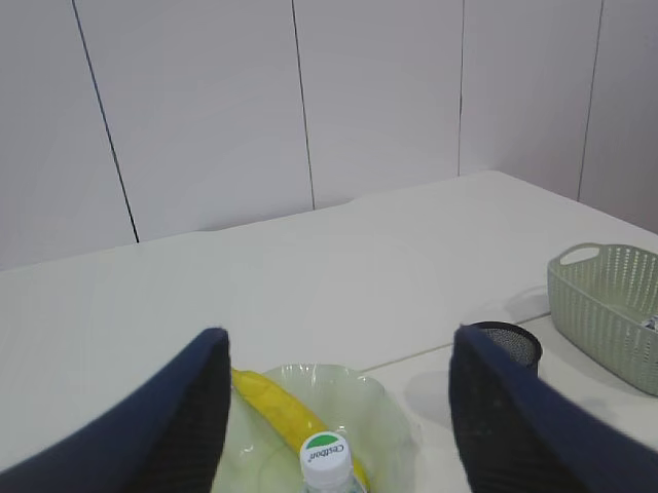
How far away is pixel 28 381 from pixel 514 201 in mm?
946

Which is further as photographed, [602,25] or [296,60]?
[602,25]

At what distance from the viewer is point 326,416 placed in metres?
0.562

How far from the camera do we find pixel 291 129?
109.3 centimetres

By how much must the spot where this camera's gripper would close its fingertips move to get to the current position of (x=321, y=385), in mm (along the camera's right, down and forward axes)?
(-12, 146, 456)

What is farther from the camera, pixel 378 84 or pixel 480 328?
pixel 378 84

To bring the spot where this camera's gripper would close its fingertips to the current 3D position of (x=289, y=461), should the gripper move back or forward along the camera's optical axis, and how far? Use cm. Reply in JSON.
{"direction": "forward", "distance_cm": 40.9}

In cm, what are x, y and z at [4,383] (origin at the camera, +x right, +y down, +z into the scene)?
(-43.8, 20.8, 68.7)

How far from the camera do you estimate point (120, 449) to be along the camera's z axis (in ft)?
0.232

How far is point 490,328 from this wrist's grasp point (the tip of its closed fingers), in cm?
46.5

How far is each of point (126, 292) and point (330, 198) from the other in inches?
19.74

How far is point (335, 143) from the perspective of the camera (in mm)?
1139

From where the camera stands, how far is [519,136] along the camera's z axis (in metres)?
1.300

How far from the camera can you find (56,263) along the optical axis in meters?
1.019

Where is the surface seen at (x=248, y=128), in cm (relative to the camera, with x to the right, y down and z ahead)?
(-17.1, -21.1, 106.1)

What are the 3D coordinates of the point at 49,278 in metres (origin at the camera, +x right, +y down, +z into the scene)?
(-0.524, 0.092, 0.955)

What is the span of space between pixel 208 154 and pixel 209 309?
0.379 m

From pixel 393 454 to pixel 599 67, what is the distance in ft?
3.930

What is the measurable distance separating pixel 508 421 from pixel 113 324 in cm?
81.0

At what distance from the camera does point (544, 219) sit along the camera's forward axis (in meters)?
1.013

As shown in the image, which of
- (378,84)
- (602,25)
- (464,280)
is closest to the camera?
(464,280)

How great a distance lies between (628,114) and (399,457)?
4.246 ft

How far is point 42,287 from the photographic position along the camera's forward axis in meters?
0.927

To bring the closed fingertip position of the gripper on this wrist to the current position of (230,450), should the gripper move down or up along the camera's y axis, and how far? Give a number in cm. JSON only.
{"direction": "down", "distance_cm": 19.6}

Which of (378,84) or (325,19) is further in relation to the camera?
(378,84)

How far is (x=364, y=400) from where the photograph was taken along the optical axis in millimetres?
550

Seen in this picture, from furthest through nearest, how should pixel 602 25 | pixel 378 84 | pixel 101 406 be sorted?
pixel 602 25
pixel 378 84
pixel 101 406
